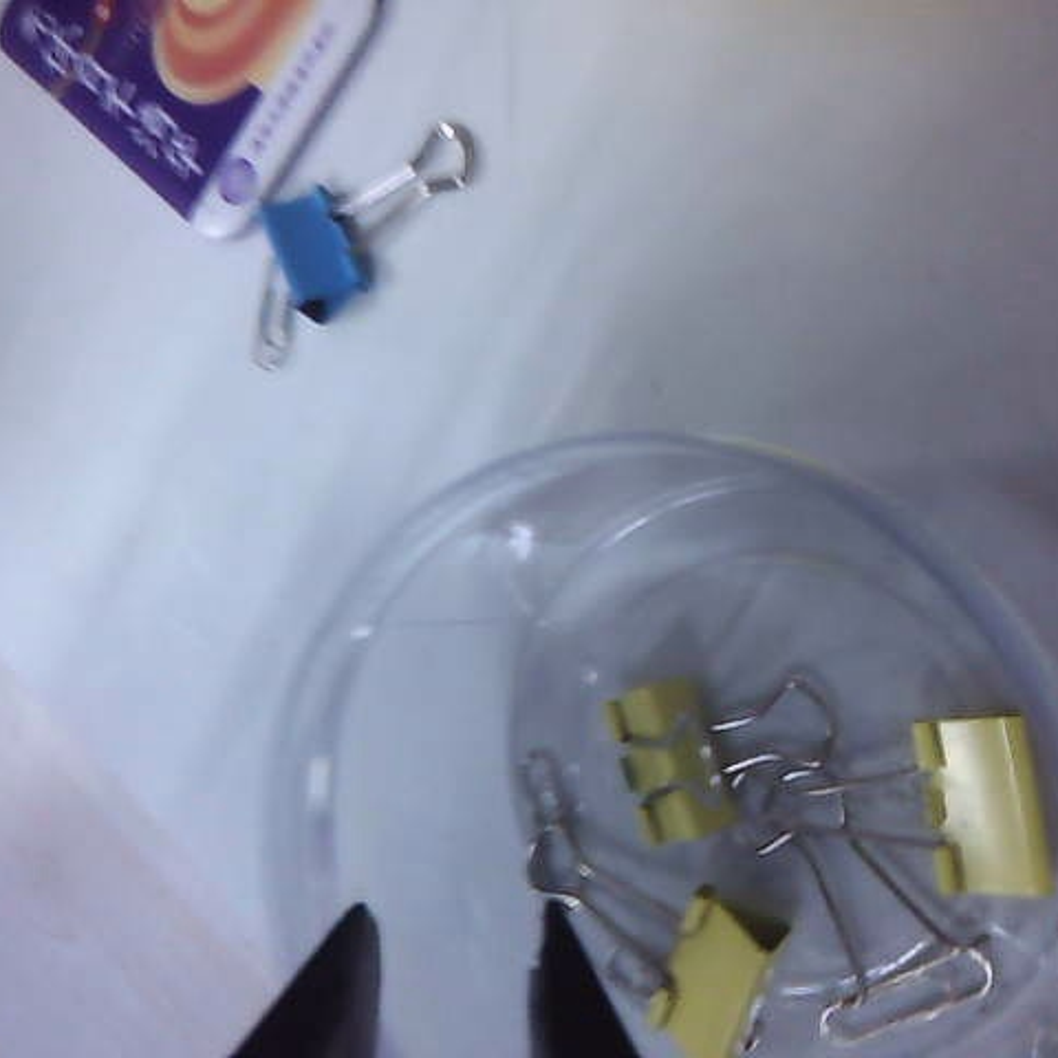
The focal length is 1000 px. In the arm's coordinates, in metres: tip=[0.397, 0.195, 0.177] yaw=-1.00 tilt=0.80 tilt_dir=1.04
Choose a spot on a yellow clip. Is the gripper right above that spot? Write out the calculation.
Yellow clip: pixel (977, 761)
Spot straight below the gripper: (706, 814)
Offset right in the picture ≈ 0.041 m
Offset up in the picture ≈ 0.010 m
Picture right, in the arm's axes = (cos(yaw), sin(yaw)) = (cos(-1.00), sin(-1.00)) = (0.540, -0.841)
Picture up, in the arm's axes = (-sin(yaw), cos(yaw)) = (0.841, 0.540)
Move = offset right × picture right + offset up × picture up = 0.041 × (0.540, -0.841) + 0.010 × (0.841, 0.540) = (0.031, -0.029) m
Target = tip + move = (0.397, 0.195) + (0.031, -0.029) = (0.428, 0.166) m
Distance to move = √(0.031² + (-0.029)²) = 0.042 m
Lined up (within 0.02 m)? 0.042 ≥ 0.02, so no
